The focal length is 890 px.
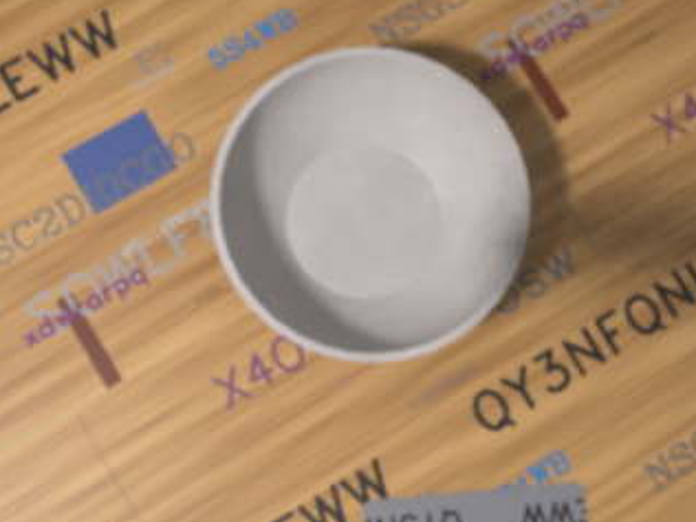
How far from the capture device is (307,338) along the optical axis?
310mm

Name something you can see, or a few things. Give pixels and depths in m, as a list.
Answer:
- bowl (368,203): 0.350 m

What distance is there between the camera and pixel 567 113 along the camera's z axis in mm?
365

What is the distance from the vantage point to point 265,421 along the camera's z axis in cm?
33.8

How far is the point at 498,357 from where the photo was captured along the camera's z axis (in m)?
0.348

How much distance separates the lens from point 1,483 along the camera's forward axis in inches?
12.95

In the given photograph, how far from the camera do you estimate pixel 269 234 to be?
1.118ft

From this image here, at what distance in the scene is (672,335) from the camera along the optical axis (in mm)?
354

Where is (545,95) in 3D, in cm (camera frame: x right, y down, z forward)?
(8.0, -6.7, 36.5)

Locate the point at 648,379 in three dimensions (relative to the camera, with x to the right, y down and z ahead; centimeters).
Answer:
(11.9, 4.7, 35.0)

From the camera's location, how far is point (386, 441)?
13.40 inches
